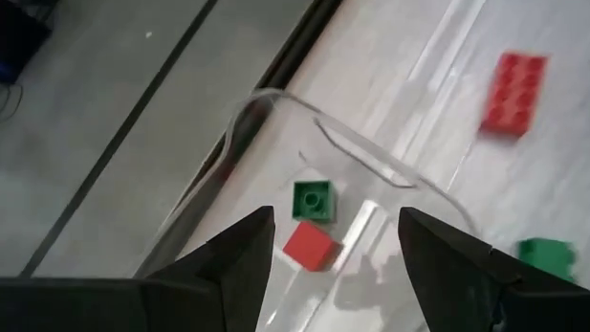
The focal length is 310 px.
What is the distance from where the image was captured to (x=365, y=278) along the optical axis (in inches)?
9.87

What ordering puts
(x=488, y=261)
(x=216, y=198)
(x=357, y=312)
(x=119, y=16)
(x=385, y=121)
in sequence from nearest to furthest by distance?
(x=488, y=261) < (x=357, y=312) < (x=385, y=121) < (x=216, y=198) < (x=119, y=16)

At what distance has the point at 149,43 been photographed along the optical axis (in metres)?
1.787

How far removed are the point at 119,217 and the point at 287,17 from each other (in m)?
1.449

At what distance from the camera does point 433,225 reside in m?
0.087

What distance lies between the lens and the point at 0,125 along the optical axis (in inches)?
79.94

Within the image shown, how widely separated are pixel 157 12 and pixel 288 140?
1.954 metres

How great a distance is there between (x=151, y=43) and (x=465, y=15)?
73.44 inches

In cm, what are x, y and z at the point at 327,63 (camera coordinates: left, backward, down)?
(-3.5, -33.0, -10.9)

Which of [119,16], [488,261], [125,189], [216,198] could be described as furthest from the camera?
[119,16]

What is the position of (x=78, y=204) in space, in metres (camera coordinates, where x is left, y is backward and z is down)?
(1.104, -1.582, 0.196)

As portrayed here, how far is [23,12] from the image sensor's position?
6.993ft

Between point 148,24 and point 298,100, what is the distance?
1915mm

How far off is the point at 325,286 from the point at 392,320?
58mm

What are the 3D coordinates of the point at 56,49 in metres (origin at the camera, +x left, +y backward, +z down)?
(1.595, -2.090, -0.782)

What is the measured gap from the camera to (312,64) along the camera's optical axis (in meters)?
0.336

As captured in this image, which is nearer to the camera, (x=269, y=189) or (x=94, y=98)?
(x=269, y=189)

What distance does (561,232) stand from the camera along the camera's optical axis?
0.718ft

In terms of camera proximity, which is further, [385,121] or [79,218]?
[79,218]

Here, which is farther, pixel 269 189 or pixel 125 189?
pixel 125 189

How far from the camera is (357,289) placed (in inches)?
9.85

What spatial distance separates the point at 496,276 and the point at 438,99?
25.2 centimetres

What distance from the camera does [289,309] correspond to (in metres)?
0.262
